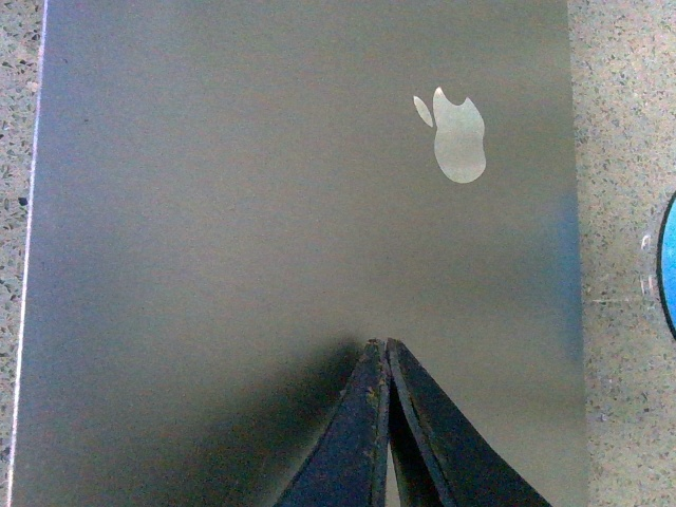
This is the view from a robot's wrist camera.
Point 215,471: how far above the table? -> 7.7cm
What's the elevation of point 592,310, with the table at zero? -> 0.0cm
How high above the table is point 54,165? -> 8.2cm
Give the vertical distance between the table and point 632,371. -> 0.0cm
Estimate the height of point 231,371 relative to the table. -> 7.5cm
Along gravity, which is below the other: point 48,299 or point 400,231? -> Point 400,231
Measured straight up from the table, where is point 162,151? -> 7.9cm
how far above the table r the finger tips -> 6.9cm
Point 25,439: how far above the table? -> 8.4cm
